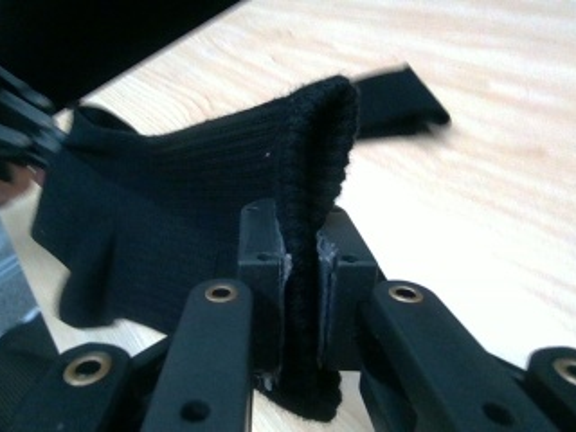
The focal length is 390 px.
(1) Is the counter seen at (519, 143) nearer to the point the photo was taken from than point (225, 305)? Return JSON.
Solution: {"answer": false}
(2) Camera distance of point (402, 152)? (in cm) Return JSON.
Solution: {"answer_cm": 33.0}
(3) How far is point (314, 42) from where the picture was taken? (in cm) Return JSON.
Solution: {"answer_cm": 47.9}
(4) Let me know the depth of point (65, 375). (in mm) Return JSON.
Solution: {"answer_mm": 53}
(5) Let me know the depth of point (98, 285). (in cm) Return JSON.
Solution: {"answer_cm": 23.5}
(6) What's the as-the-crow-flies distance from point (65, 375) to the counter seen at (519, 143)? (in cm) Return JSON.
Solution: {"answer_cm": 34.1}
